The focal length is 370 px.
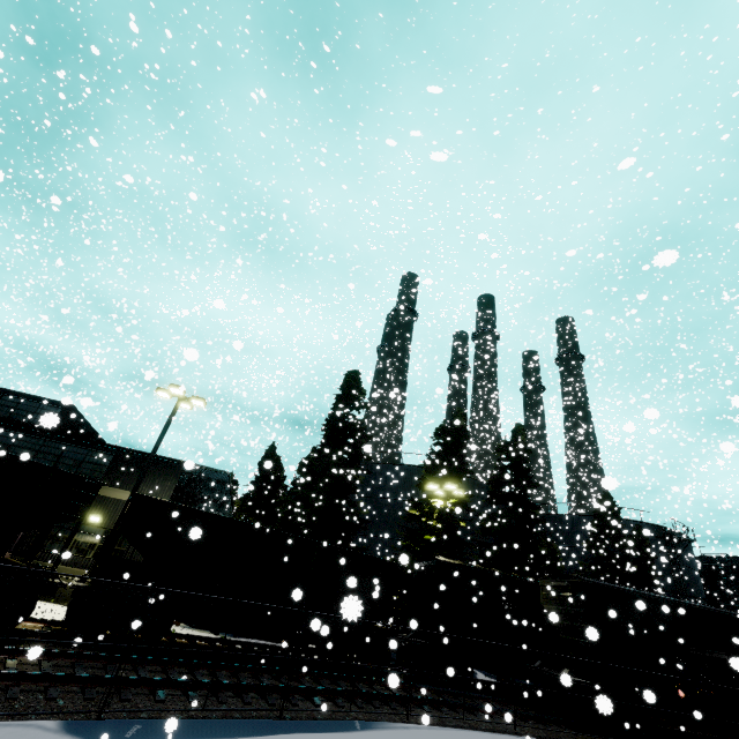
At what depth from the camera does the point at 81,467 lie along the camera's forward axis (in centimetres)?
2094

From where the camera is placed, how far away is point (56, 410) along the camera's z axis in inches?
984

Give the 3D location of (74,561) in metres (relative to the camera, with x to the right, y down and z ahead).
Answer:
(-14.91, 9.72, 18.67)

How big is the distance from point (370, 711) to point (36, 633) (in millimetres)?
9780

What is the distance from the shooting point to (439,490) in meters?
25.1

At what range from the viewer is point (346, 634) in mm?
15391

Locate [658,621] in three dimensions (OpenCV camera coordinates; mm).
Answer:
(12066, 10525, 15414)

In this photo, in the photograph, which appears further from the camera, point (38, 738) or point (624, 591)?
point (624, 591)

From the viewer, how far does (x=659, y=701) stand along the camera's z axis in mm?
14109

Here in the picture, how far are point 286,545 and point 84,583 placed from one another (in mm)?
6640

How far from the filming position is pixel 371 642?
1583cm

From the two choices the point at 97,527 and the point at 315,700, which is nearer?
the point at 315,700

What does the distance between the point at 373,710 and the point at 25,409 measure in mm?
27874

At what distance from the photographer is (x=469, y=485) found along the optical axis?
32312 millimetres

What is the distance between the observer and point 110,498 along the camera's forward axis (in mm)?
20344

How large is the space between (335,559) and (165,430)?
1027 centimetres

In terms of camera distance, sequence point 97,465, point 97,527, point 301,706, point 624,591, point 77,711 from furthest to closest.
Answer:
point 97,465 → point 97,527 → point 624,591 → point 301,706 → point 77,711

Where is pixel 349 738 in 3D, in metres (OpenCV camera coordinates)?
(-0.44, 8.06, 8.07)

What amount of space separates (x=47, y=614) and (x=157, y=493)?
21.8 ft

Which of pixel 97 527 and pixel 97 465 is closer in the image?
pixel 97 527

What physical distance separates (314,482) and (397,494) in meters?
7.16

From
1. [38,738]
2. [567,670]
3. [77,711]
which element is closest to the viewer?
[38,738]

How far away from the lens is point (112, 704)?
749cm
